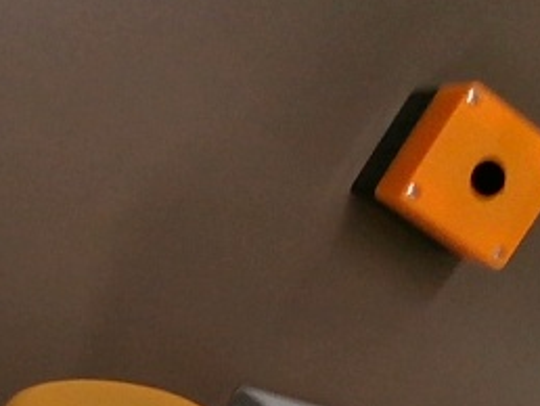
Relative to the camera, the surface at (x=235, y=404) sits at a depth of 48 cm.
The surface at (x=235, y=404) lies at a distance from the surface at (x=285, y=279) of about 8 cm.
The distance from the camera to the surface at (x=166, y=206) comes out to 47 cm.
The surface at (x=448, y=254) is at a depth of 53 cm.
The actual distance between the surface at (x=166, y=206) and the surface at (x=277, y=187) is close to 7 cm.
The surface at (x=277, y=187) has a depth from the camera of 49 cm.
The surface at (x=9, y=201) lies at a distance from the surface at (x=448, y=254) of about 27 cm.
